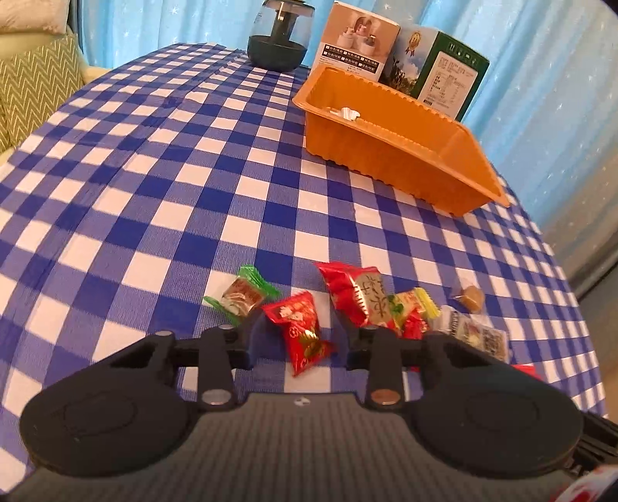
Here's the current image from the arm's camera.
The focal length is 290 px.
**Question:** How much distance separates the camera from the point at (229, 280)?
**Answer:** Close to 18.8 centimeters.

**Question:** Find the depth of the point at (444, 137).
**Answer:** 41.6 centimeters, roughly.

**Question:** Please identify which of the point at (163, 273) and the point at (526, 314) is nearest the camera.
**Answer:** That would be the point at (163, 273).

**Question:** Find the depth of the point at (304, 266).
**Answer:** About 21.4 centimeters.

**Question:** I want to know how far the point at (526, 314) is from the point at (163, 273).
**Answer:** It comes to 36.5 centimeters.

